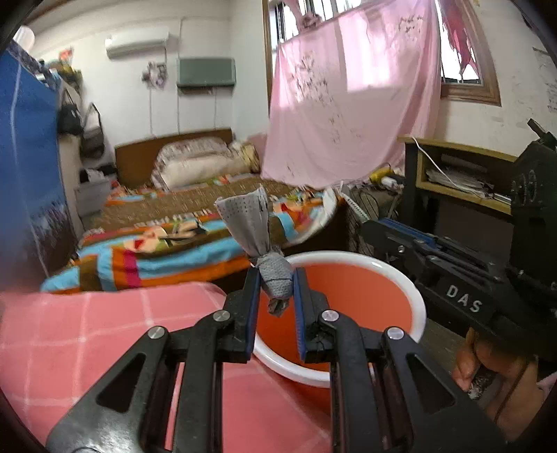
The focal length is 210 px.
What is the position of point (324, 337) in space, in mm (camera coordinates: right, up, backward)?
(19, -43, -71)

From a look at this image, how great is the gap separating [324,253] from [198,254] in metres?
0.36

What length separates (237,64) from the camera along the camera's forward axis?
2069 millimetres

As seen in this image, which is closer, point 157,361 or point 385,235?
point 157,361

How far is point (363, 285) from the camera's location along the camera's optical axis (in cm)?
37.6

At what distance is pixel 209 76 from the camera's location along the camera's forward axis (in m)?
2.06

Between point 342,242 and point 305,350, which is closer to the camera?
point 305,350

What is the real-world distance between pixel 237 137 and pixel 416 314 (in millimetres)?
2616

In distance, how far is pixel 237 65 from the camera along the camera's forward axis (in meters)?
2.07

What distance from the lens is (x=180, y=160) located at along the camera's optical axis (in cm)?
179.3

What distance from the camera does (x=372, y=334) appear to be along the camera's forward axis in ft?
0.23

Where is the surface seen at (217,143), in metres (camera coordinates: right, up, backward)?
(-0.575, 0.795, -2.006)

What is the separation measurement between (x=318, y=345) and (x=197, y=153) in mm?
2069

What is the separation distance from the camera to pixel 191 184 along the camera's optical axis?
70.20 inches

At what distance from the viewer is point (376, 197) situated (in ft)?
2.32

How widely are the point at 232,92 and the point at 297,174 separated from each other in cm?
168.4

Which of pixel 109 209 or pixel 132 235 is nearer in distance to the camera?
pixel 132 235
